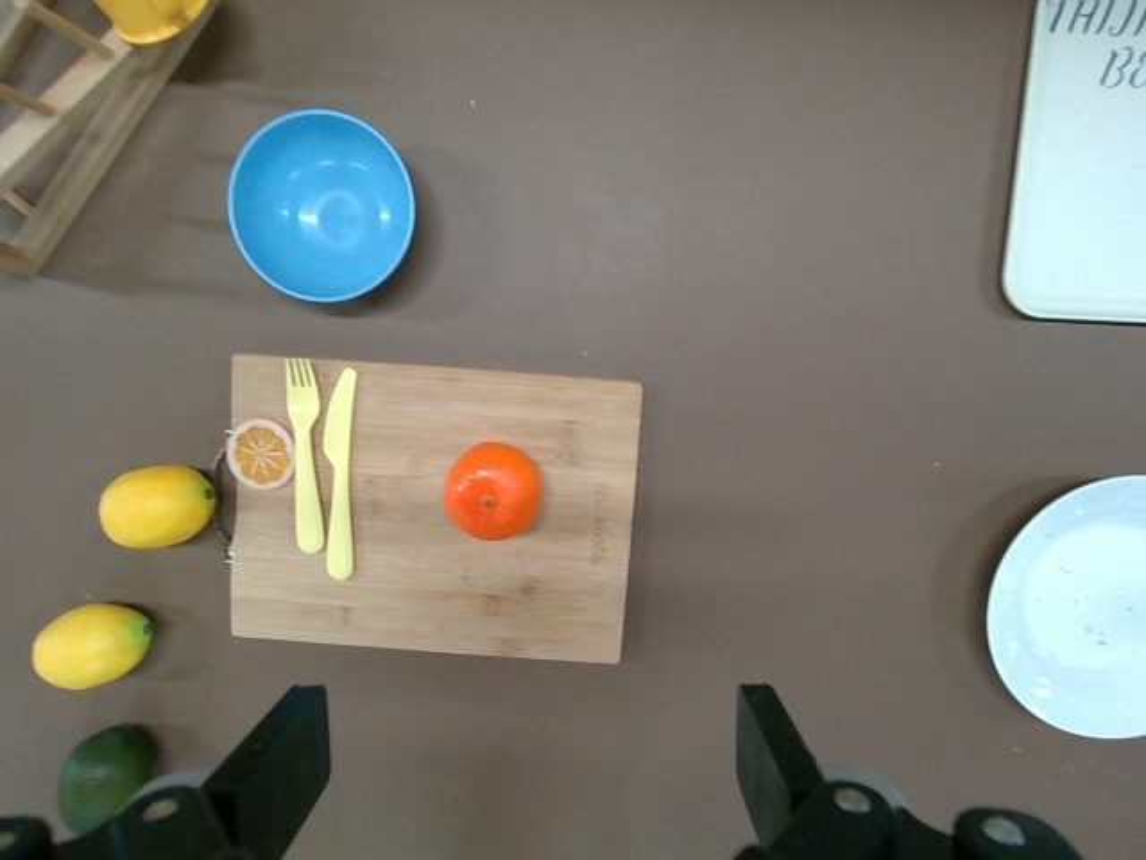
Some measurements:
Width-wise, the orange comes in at 74 mm.
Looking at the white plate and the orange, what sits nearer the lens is the orange.
